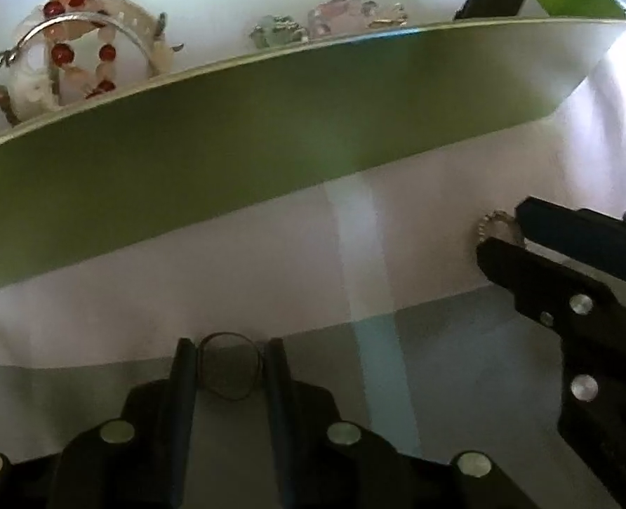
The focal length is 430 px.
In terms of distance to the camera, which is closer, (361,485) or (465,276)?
(361,485)

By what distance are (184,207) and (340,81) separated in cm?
5.9

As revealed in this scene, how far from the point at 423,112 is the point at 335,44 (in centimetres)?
5.7

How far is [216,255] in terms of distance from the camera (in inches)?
5.39

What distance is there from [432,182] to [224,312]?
0.091 metres

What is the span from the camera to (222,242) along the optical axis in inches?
5.45

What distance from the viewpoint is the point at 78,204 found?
9.5cm

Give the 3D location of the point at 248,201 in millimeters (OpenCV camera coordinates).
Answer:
(-21, -17, 139)

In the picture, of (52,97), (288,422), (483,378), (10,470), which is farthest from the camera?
(483,378)

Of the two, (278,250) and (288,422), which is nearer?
(288,422)

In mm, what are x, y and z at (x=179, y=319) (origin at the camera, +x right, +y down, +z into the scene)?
(-41, 20, 128)

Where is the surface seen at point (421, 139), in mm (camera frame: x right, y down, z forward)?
(40, -41, 150)

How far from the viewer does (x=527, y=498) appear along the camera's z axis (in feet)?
0.214

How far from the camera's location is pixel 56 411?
4.35 inches

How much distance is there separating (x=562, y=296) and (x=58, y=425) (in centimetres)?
15.6

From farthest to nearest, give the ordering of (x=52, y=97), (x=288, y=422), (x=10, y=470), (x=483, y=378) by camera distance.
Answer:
(x=483, y=378) → (x=52, y=97) → (x=288, y=422) → (x=10, y=470)

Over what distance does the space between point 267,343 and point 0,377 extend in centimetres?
8.9

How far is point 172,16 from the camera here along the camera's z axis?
16.6 cm

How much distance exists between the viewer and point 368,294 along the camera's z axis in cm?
14.2

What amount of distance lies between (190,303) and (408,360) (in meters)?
0.073

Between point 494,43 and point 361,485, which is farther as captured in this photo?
point 494,43

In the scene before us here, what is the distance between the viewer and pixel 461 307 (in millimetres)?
147

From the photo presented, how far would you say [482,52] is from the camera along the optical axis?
10.6cm
